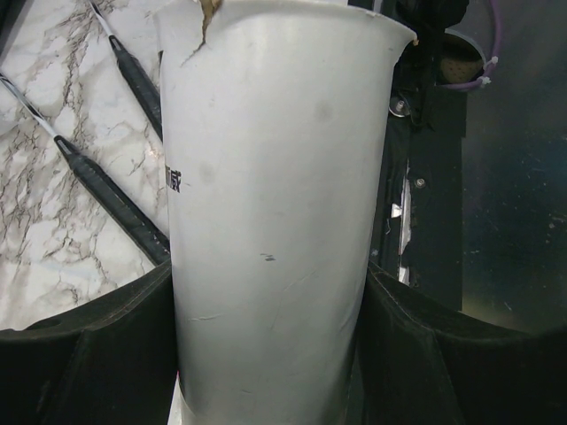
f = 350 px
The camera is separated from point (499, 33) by 0.456 metres.
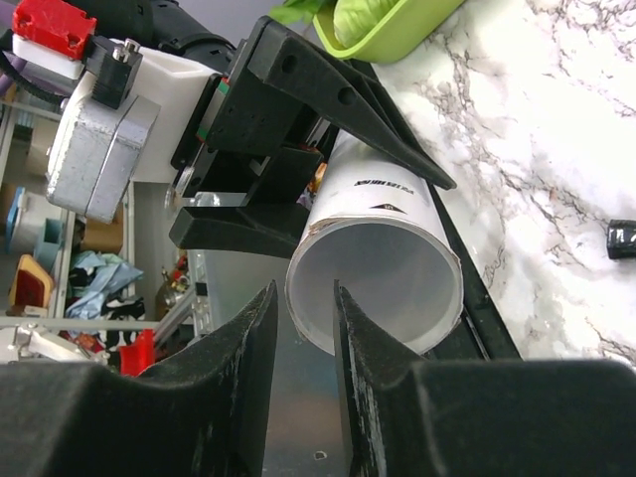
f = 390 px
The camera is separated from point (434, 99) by 0.448 metres.
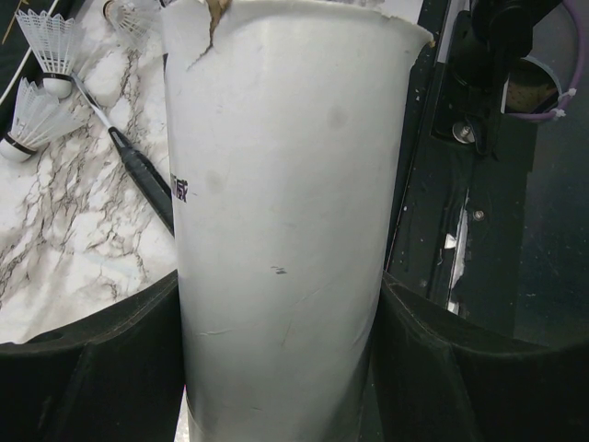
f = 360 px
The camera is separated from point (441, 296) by 0.340 metres.
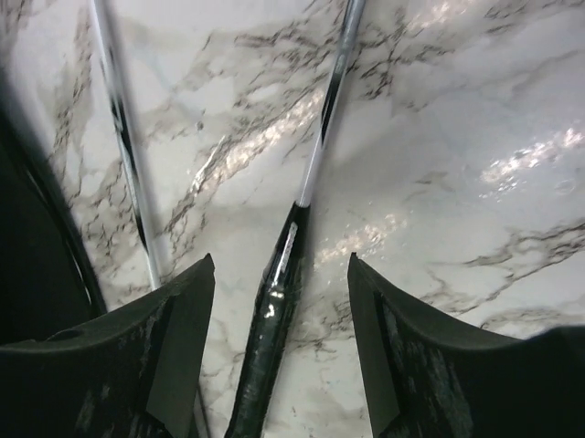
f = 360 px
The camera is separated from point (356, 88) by 0.166 metres.
